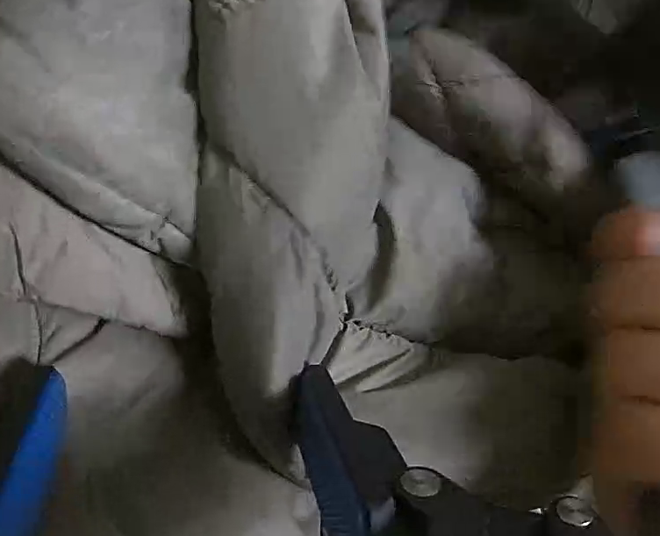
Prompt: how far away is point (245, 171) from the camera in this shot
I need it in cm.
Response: 12.4 cm

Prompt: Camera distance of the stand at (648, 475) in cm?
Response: I don't see a stand.

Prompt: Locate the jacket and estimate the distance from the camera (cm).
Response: (96, 177), 11.2 cm

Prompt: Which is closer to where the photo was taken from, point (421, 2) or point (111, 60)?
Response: point (111, 60)

